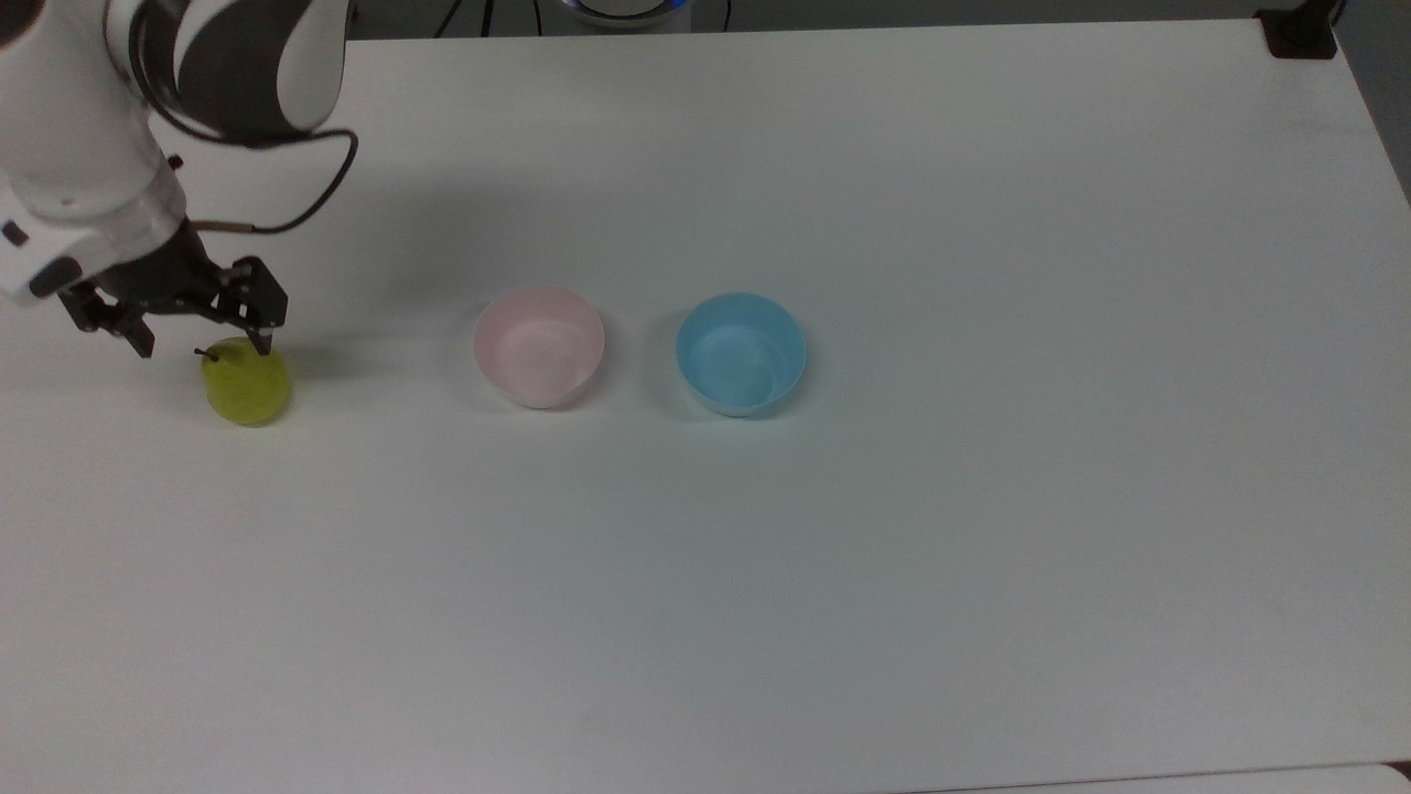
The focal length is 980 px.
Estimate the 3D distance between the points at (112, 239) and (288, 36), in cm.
18.0
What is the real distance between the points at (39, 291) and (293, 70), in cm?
21.7
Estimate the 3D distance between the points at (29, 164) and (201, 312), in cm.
19.8
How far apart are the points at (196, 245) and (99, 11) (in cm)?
17.3
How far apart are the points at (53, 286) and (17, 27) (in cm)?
17.6
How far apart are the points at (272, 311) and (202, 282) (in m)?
0.053
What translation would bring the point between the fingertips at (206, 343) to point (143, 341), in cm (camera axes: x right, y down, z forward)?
-4.1, -0.1, -1.9
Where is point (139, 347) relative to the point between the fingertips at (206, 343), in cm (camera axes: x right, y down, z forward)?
-4.2, 0.5, -2.2
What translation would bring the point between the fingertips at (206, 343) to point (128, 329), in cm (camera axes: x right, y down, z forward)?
-4.0, -0.9, -4.0
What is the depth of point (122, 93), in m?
0.574
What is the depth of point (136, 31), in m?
0.559
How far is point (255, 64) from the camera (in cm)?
55.4
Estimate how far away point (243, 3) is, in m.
0.551
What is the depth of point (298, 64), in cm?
56.8
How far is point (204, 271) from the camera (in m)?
0.707
